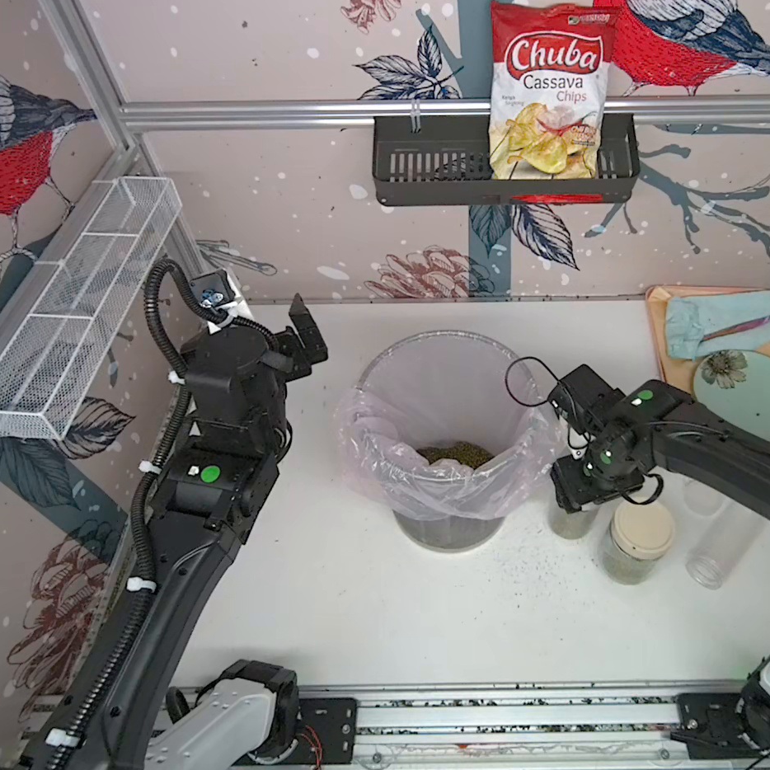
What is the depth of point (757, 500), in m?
0.63
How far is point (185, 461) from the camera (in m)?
0.51
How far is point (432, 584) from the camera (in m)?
0.88
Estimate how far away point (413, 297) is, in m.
1.28
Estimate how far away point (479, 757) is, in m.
0.73
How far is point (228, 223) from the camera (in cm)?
113.8
